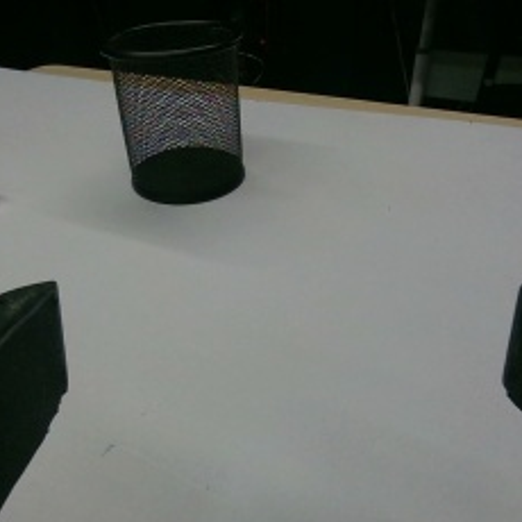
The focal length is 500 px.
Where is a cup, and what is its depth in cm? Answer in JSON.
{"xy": [171, 60], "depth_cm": 27.5}
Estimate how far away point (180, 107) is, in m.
0.296
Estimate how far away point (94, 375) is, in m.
0.216
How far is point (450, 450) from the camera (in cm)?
17.8
